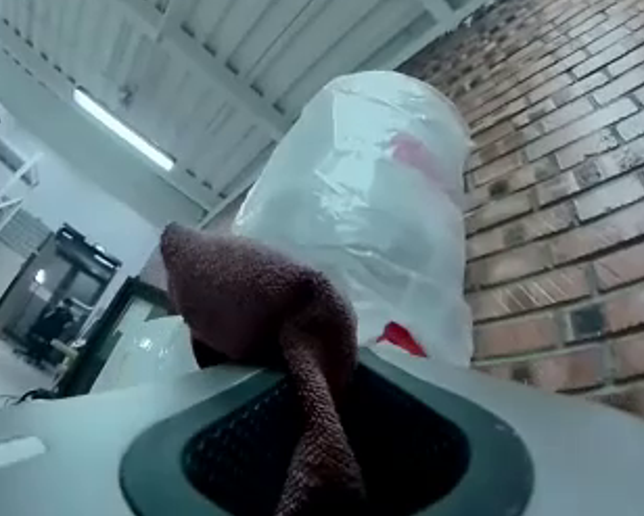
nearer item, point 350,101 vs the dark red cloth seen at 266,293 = dark red cloth seen at 266,293
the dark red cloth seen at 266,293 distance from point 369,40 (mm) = 2205
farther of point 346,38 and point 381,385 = point 346,38
